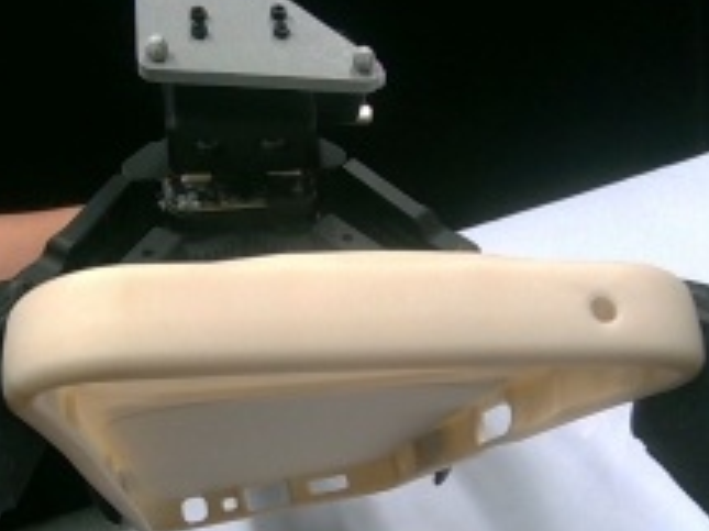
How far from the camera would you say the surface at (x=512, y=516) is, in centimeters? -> Roughly 25.4 cm.
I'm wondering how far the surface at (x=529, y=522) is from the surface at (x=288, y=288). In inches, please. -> Approximately 8.2 in.
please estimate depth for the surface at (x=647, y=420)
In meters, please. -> 0.104 m or so.
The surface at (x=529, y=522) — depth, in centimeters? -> Roughly 25.0 cm.
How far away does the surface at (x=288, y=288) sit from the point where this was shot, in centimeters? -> Close to 7.3 cm.
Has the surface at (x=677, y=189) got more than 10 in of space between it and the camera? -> yes
